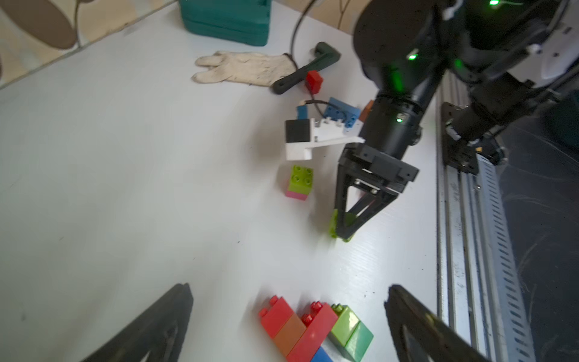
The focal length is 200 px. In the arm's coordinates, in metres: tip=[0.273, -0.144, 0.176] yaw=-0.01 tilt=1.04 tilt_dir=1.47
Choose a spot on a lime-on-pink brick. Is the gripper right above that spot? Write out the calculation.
Lime-on-pink brick: pixel (298, 182)
Going straight down, the gripper lands at: (266, 307)
Gap right in the image ≈ 0.036 m
Gap up in the image ≈ 0.138 m
Image right, in the arm's axes = (cos(yaw), sin(yaw)) = (cos(-0.01), sin(-0.01)) = (1.000, -0.010)
Image up, in the arm's axes = (-sin(yaw), cos(yaw)) = (0.010, 1.000)
Move = gap right · image right + gap up · image up = 0.036 · (1.000, -0.010) + 0.138 · (0.010, 1.000) = (0.037, 0.138) m
New position = tip + move = (0.273, -0.144) + (0.037, 0.138) = (0.310, -0.006) m
Distance to move = √(0.037² + 0.138²) = 0.143 m
Lined up (within 0.02 m)? 0.143 ≥ 0.02, so no
